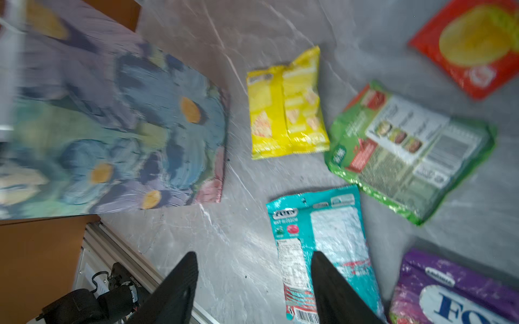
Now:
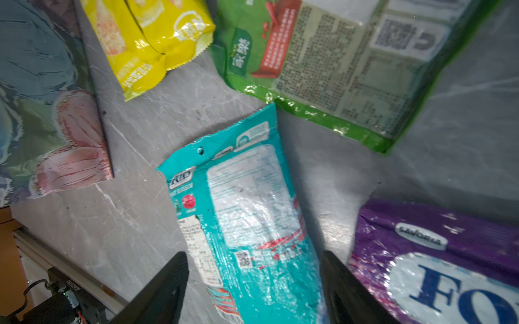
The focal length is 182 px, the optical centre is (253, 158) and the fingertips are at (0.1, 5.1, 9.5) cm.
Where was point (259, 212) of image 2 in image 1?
[345, 243]
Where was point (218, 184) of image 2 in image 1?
[319, 222]
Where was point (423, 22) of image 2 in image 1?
[438, 171]
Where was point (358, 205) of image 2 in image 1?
[402, 253]
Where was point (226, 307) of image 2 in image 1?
[306, 306]
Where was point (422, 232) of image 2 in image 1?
[440, 275]
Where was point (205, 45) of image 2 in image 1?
[322, 148]
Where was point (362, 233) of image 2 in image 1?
[405, 270]
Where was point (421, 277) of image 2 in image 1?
[440, 300]
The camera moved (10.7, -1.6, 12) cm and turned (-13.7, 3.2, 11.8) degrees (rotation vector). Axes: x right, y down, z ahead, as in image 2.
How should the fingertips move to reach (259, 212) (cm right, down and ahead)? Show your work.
Same point in image 1: (345, 243)
Lens distortion: small
With the camera's turn undone = (345, 243) rotated by (13.7, -3.2, -11.8) degrees = (337, 176)
Disparity in x = 337 − 259 = 78 px
Pixels from centre = 337 − 253 = 84 px
Depth = (focal length × move right − pixels from centre × move ahead) ÷ disparity = (182 × 10.7 − 84 × 12) ÷ 78 = (1947.4 − 1008) ÷ 78 = 939.4 ÷ 78 = 12.0 cm
Right of the camera ≈ 0.4 cm
Down from the camera ≈ 3.3 cm
From the fingertips = (right, down, depth) − fingertips = (0.4, 3.3, 12.0) − (0.1, 5.1, 9.5) = (0.3, -1.8, 2.5) cm
Is that point where the fingertips would close? no
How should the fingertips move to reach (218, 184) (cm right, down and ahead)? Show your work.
Same point in image 1: (319, 222)
Lens distortion: small
With the camera's turn undone = (319, 222) rotated by (13.7, -3.2, -11.8) degrees = (312, 163)
Disparity in x = 312 − 218 = 94 px
Pixels from centre = 312 − 253 = 59 px
Depth = (focal length × move right − pixels from centre × move ahead) ÷ disparity = (182 × 10.7 − 59 × 12) ÷ 94 = (1947.4 − 708) ÷ 94 = 1239.4 ÷ 94 = 13.2 cm
Right of the camera ≈ -2.6 cm
Down from the camera ≈ 1.7 cm
From the fingertips = (right, down, depth) − fingertips = (-2.6, 1.7, 13.2) − (0.1, 5.1, 9.5) = (-2.7, -3.4, 3.7) cm
Is that point where the fingertips would close? no
